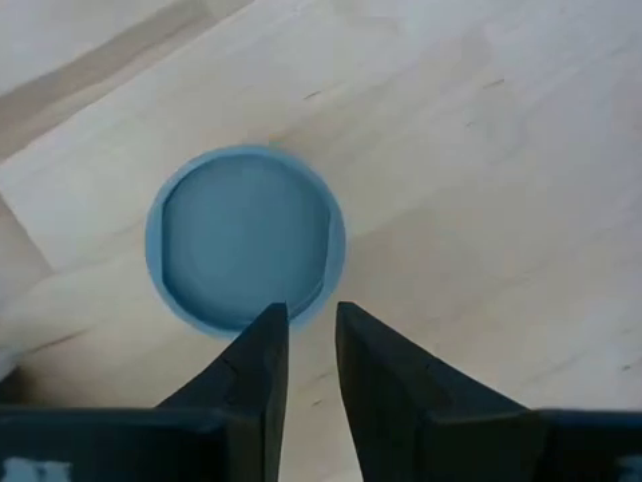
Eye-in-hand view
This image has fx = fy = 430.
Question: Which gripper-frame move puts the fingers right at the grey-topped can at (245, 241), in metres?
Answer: left by 0.018; up by 0.006; forward by 0.043

